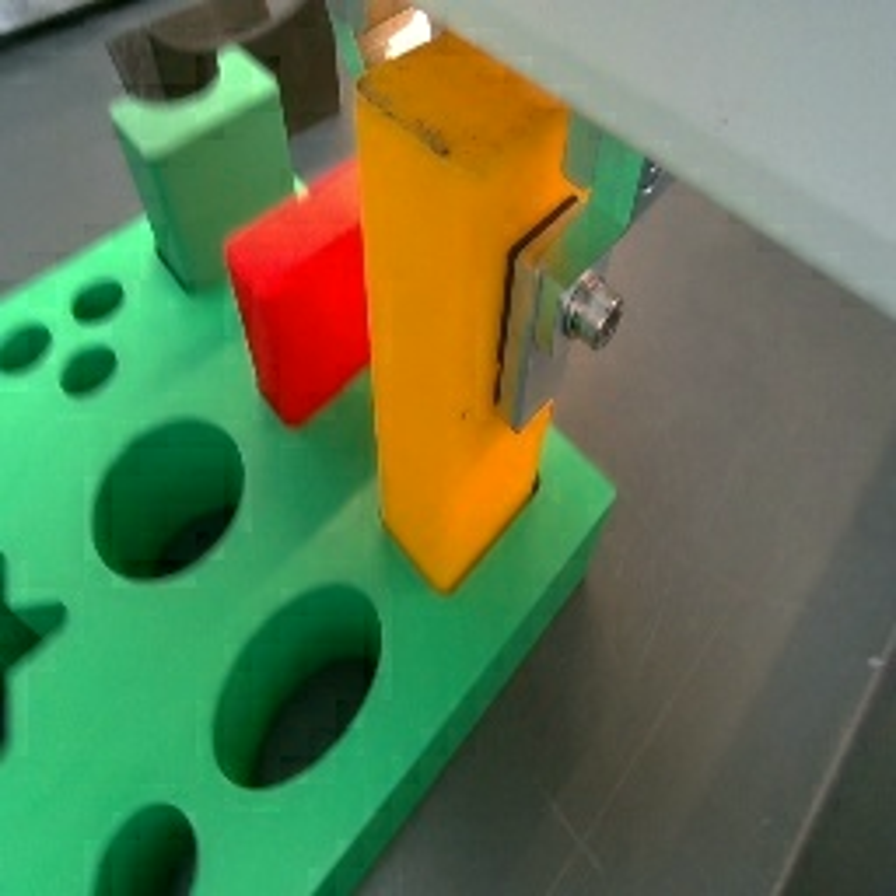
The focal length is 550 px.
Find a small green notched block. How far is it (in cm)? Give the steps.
Position in the image: (204, 166)
Edge pixels: (142, 194), (284, 143)
Size in the image = sqrt((284 - 142)^2 + (194 - 143)^2) = 151 px
Actual size: about 5.9 cm
Distance = focal length * actual size / size in the image = 550 * 5.9 / 151 = 21.5 cm
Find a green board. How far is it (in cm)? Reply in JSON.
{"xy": [138, 428], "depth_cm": 20.5}
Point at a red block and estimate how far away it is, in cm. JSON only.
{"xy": [295, 271], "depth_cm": 17.2}
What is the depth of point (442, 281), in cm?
10.8
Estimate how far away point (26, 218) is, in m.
0.342
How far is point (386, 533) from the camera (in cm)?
18.6
